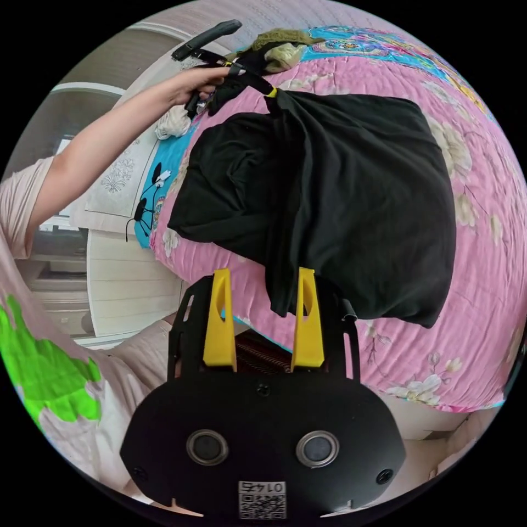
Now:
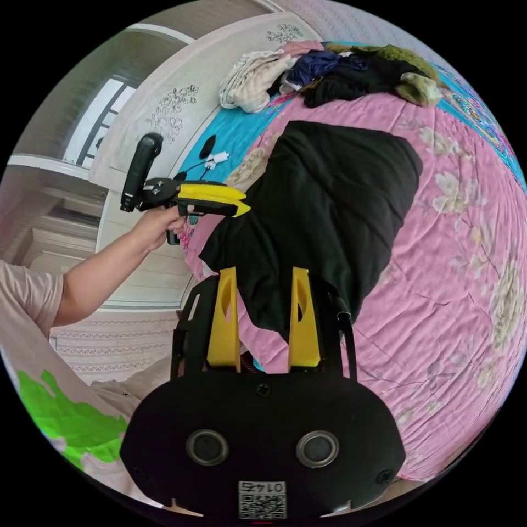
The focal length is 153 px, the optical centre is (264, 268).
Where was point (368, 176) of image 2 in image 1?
[233, 133]
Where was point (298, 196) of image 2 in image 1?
[199, 167]
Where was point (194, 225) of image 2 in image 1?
[155, 229]
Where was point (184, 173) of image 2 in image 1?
[144, 198]
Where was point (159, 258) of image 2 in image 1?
[144, 284]
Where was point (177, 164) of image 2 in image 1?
[138, 193]
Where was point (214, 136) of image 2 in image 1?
[159, 163]
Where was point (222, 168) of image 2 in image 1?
[168, 182]
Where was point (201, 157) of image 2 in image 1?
[153, 182]
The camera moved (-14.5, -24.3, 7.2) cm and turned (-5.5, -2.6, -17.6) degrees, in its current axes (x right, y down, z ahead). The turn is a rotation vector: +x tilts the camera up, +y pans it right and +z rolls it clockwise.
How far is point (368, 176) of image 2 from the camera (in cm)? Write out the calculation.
In image 1: (233, 133)
Lens distortion: too large to triangulate
Depth: about 21.7 cm
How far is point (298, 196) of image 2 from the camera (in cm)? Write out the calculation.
In image 1: (199, 167)
Lens distortion: too large to triangulate
Depth: about 28.9 cm
